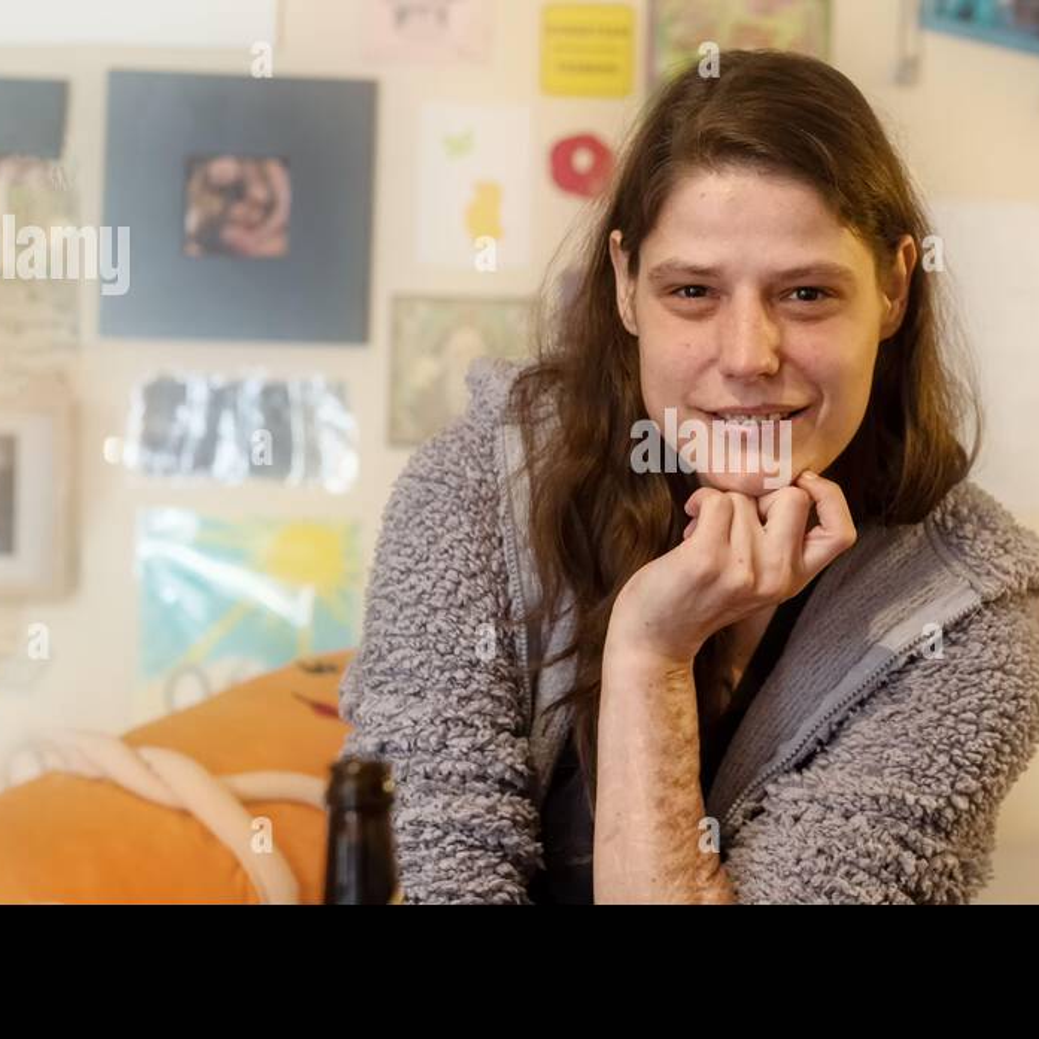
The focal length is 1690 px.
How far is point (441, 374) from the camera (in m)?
1.85
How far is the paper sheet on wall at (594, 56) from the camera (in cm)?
183.6
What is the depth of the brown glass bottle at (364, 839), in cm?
95.4
